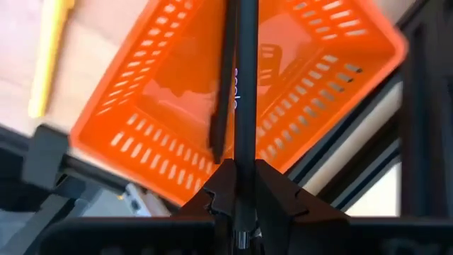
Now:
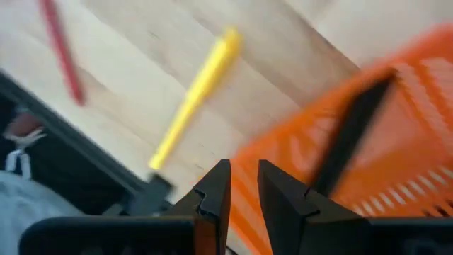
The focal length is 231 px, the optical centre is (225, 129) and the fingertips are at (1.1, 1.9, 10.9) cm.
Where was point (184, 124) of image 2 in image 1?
[55, 48]
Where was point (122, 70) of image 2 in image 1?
out of view
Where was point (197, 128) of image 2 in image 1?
[70, 52]
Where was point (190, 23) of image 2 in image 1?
out of view
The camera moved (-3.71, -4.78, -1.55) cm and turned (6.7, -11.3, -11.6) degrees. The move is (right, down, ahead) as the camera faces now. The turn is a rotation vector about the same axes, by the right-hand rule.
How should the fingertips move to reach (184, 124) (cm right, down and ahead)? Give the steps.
Match in image 1: (55, 48)
Lens distortion: small
Corrected for the turn = (55, 48) rotated by (-6.7, 11.3, 11.6) degrees = (135, 60)
Shift in y = 60 - 124 = -64 px
Pixels from centre = 60 - 129 = -69 px
Depth = (focal length * move down - pixels from centre * move ahead) / shift = (231 * (-4.78) - (-69) * (-1.55)) / (-64) = (-1104.18 - 106.95) / (-64) = -1211.13 / (-64) = 18.9 cm
Right of the camera = (x - centre x) * depth / focal length = (184 - 225) * 18.9 / 231 = -3.4 cm
Down from the camera = (y - centre y) * depth / focal length = (124 - 129) * 18.9 / 231 = -0.4 cm
Offset = (right, down, depth) - fingertips = (-3.4, -0.4, 18.9) - (1.1, 1.9, 10.9) = (-4.5, -2.3, 8.0) cm
Would the fingertips close on that exact spot? no
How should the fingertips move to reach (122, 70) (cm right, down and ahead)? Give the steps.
Match in image 1: out of view, so can't triangulate
Estimated depth ~ 19.0 cm
Right of the camera = (x - centre x) * depth / focal length = (122 - 225) * 19.0 / 231 = -8.5 cm
Down from the camera = (y - centre y) * depth / focal length = (70 - 129) * 19.0 / 231 = -4.9 cm
Offset = (right, down, depth) - fingertips = (-8.5, -4.9, 19.0) - (1.1, 1.9, 10.9) = (-9.6, -6.8, 8.1) cm
Would the fingertips close on that exact spot? no
